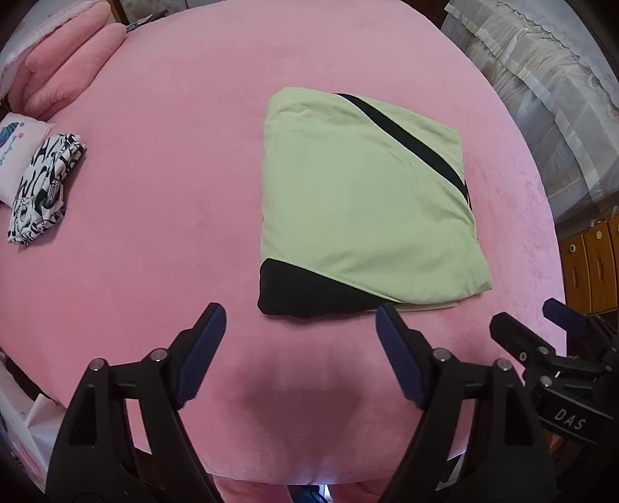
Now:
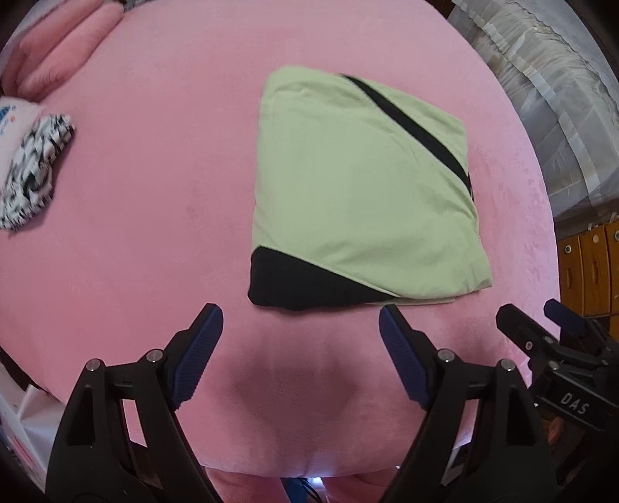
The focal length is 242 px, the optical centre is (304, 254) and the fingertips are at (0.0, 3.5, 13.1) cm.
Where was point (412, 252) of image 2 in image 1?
[412, 259]
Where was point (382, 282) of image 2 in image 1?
[384, 289]
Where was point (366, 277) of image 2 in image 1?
[369, 285]
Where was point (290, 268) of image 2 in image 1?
[297, 278]
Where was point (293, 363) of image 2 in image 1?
[300, 370]
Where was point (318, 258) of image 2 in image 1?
[322, 268]
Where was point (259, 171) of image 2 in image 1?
[265, 187]
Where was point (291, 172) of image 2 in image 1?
[295, 189]
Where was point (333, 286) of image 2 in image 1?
[337, 294]
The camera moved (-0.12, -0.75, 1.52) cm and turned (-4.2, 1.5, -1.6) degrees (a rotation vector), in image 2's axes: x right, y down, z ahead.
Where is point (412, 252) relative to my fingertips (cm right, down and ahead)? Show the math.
Same point in image 1: (412, 259)
Lens distortion: small
Corrected for the turn = (412, 259) rotated by (4.2, -1.5, 1.6) degrees = (405, 244)
Shift in y = 244 - 252 = -8 px, too small to triangulate
Estimated depth ≈ 26.7 cm
Right of the camera ≈ 12.9 cm
Down from the camera ≈ -0.3 cm
From the fingertips = (right, down, depth) - fingertips = (12.9, -0.3, 26.7) - (0.0, 3.5, 13.1) = (12.9, -3.8, 13.6) cm
Between the fingers? no
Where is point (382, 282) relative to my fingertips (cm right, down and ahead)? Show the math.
Same point in image 1: (384, 289)
Lens distortion: small
Corrected for the turn = (384, 289) rotated by (4.2, -1.5, 1.6) degrees = (376, 273)
Shift in y = 273 - 282 = -9 px, too small to triangulate
Estimated depth ≈ 25.7 cm
Right of the camera ≈ 8.7 cm
Down from the camera ≈ 3.1 cm
From the fingertips = (right, down, depth) - fingertips = (8.7, 3.1, 25.7) - (0.0, 3.5, 13.1) = (8.7, -0.4, 12.6) cm
Between the fingers? no
